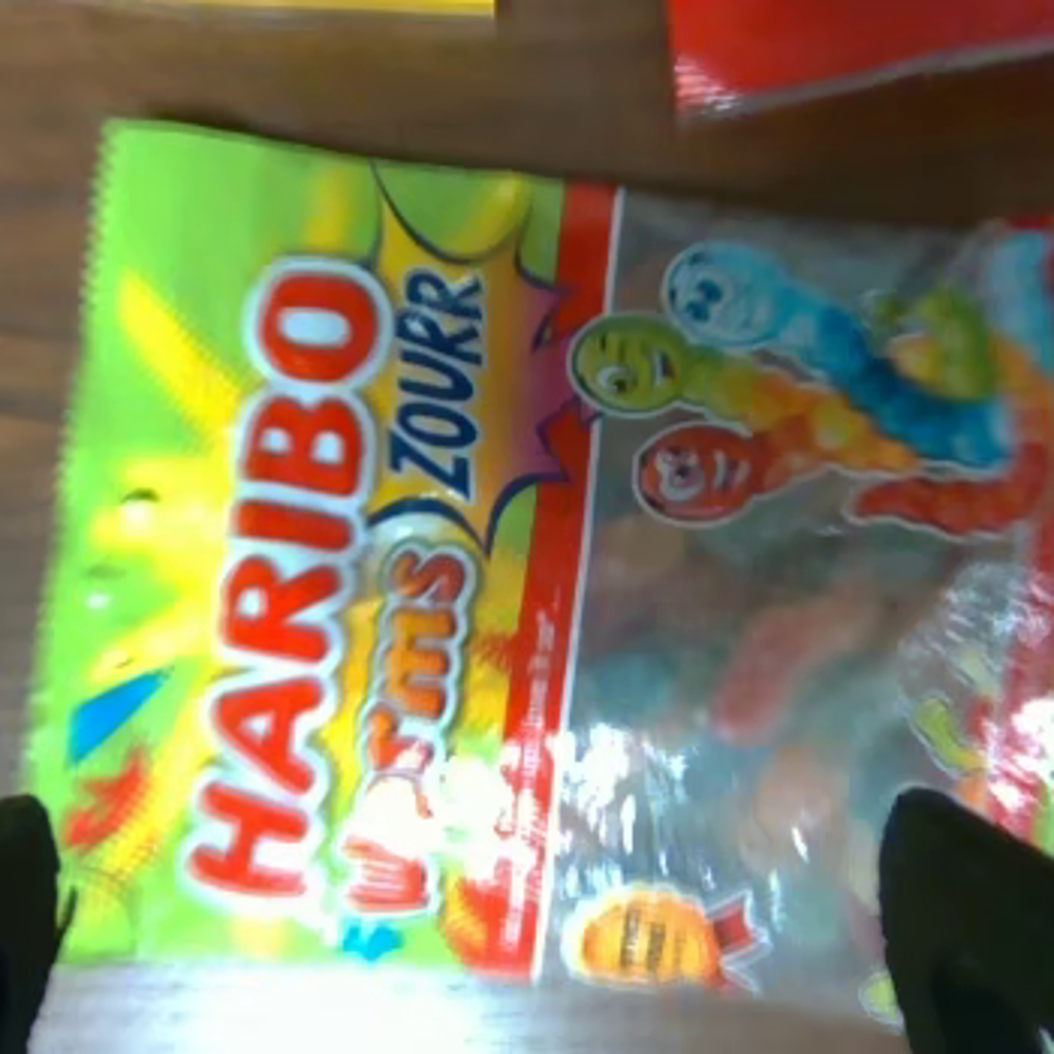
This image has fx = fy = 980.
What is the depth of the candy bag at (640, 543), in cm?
16.2
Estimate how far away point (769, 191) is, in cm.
17.3
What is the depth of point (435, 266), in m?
0.164
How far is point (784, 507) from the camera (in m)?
0.153
